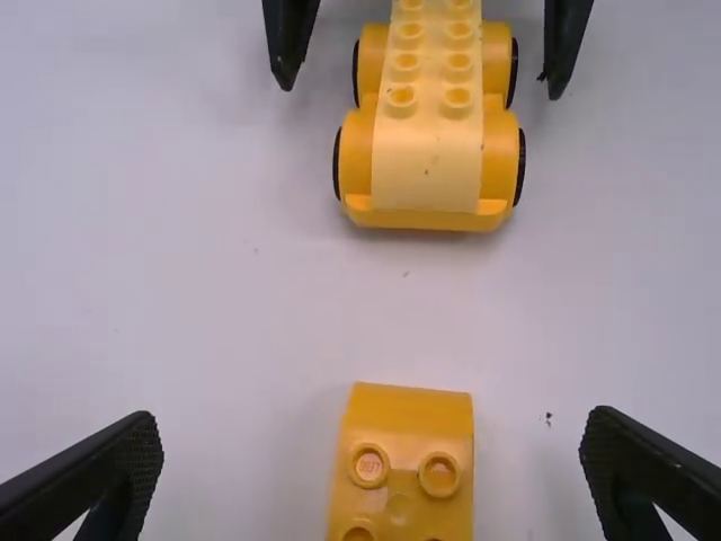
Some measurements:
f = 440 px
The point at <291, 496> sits 11.8 cm from the camera.
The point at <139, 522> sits 8.6 cm from the camera.
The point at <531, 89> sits 18.6 cm from the camera.
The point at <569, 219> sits 15.4 cm from the camera.
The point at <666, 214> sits 15.2 cm from the camera.
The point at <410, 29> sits 14.9 cm from the camera.
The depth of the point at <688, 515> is 6.5 cm.
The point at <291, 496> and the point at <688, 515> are 9.0 cm apart.
